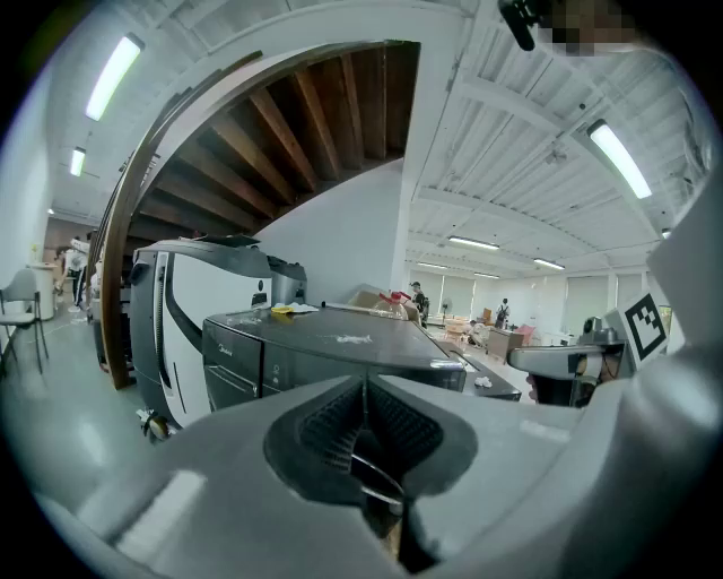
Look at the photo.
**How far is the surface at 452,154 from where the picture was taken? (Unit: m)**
Somewhere near 1.43 metres.

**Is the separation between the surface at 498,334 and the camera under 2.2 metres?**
no

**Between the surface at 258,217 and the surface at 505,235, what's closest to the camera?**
That would be the surface at 258,217.

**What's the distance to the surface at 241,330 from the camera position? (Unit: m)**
That's 0.29 metres.

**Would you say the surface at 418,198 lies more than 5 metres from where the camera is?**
no

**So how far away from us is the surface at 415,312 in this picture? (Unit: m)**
Maybe 1.26 metres.

